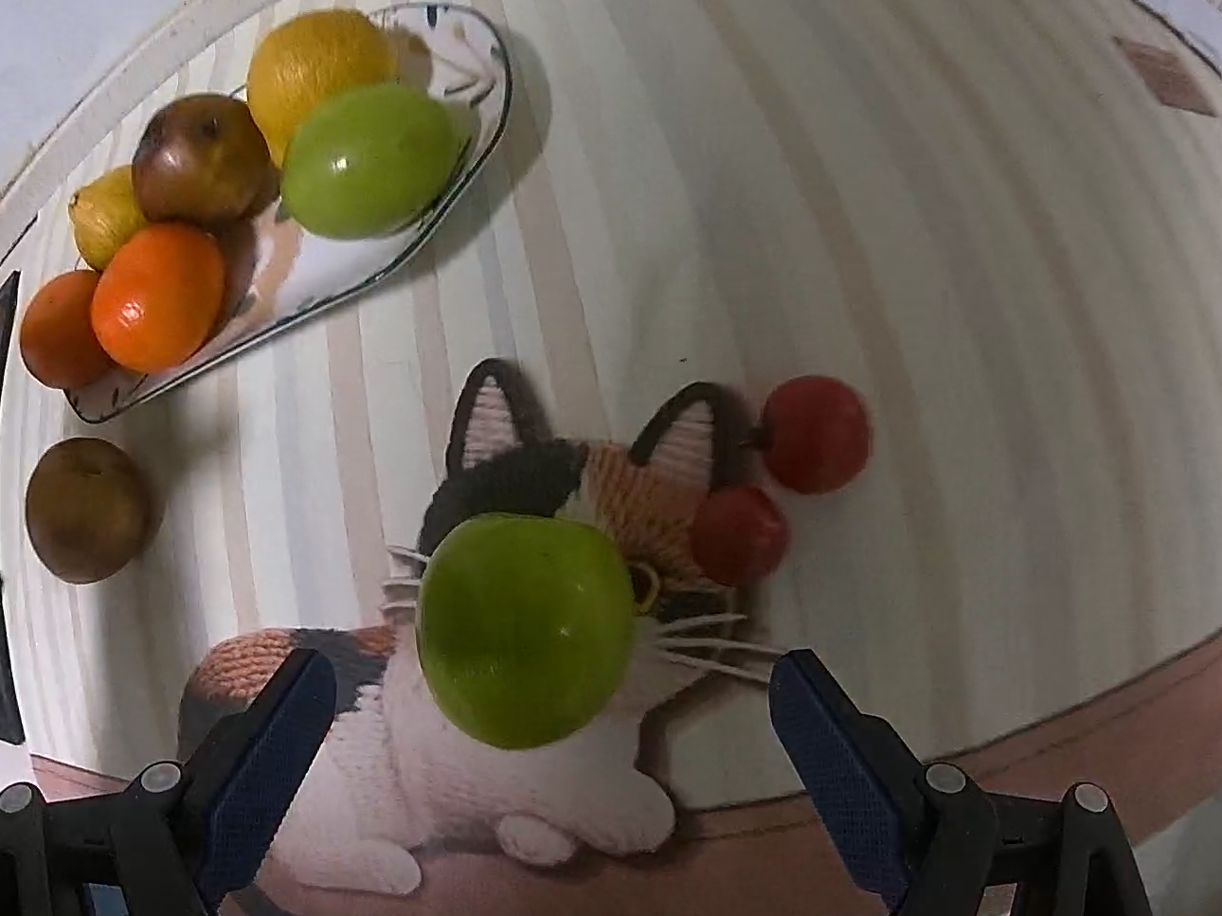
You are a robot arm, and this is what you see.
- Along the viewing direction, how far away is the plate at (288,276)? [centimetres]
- 20.6 cm
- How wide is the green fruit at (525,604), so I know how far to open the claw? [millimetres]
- 51 mm
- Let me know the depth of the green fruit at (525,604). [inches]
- 4.9 in
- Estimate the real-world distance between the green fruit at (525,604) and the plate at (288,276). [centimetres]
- 17.0 cm
